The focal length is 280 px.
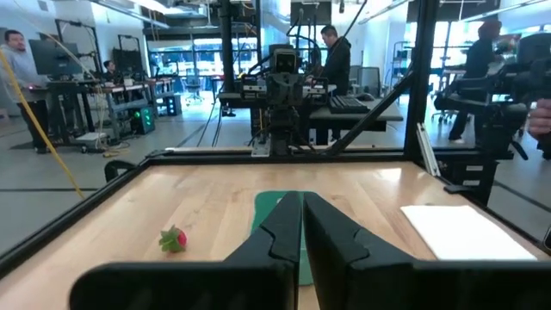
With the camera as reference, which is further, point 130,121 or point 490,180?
point 130,121

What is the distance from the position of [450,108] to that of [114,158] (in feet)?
11.756

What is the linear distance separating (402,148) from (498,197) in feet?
6.635

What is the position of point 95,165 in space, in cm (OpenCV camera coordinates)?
(-211.6, 9.4, 322.1)

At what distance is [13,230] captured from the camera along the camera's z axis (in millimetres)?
1959

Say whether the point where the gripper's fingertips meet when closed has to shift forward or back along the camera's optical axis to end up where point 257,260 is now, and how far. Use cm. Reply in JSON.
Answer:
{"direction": "back", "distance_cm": 5.2}

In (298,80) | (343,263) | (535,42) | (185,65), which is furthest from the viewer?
(185,65)

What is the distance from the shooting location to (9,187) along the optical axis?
268.9 centimetres

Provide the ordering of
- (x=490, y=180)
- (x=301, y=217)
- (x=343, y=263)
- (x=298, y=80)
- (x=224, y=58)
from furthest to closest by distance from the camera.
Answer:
(x=224, y=58)
(x=490, y=180)
(x=298, y=80)
(x=301, y=217)
(x=343, y=263)

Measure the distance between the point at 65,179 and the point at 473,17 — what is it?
5.755 meters

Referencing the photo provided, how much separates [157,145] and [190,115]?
1.407m

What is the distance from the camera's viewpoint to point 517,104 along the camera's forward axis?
69.2 centimetres

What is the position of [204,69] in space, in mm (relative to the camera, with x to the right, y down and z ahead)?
(-1301, -1570, 4942)

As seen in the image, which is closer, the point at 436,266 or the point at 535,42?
the point at 436,266

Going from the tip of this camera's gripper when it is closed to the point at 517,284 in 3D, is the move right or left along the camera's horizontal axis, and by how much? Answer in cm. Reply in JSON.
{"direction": "right", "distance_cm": 2.1}

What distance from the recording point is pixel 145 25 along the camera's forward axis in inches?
200.02

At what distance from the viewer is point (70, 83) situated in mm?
3645

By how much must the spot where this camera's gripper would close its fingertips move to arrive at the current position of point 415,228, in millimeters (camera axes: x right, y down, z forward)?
(207, 93, 327)

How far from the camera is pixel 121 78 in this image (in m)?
4.363

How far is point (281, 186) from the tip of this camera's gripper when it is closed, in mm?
504

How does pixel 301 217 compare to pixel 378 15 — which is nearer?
pixel 301 217

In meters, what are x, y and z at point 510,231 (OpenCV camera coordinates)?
(0.352, 0.111, 0.418)

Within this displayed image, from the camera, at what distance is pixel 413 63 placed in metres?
0.688

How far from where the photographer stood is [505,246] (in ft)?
1.248

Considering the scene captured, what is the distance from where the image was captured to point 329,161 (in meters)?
0.754

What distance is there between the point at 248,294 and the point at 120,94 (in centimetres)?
511.1

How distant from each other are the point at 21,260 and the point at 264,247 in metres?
0.483
